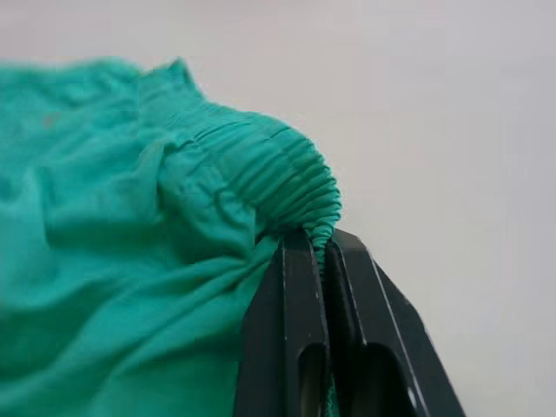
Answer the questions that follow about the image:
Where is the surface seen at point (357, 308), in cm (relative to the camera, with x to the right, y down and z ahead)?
(1.4, 1.8, 6.2)

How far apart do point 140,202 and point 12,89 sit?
0.160 metres

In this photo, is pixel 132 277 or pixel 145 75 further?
pixel 145 75

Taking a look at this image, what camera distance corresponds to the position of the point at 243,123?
0.107 metres

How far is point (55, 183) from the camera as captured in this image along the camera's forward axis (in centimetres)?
13.8

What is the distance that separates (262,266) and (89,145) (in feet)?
0.389

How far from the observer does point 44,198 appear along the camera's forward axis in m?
0.131

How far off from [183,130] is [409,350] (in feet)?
0.324

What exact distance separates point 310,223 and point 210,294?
0.115 feet

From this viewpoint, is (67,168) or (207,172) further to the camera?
(67,168)

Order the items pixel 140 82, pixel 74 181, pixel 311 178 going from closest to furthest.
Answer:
pixel 311 178, pixel 74 181, pixel 140 82

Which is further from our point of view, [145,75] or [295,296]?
[145,75]

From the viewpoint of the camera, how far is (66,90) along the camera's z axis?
20.2 cm

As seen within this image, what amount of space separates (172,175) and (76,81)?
14.8 centimetres

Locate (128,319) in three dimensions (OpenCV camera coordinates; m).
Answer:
(-0.042, 0.031, 0.095)

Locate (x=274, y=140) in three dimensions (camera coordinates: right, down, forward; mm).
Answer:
(-1, -19, 97)

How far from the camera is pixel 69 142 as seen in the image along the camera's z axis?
6.66 inches

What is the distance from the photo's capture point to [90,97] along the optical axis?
20.0cm

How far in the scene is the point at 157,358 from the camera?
3.48 inches

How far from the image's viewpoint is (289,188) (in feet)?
0.297

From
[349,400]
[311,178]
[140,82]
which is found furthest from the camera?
[140,82]

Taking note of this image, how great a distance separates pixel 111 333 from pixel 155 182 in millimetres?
46

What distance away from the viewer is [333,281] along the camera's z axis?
0.233ft
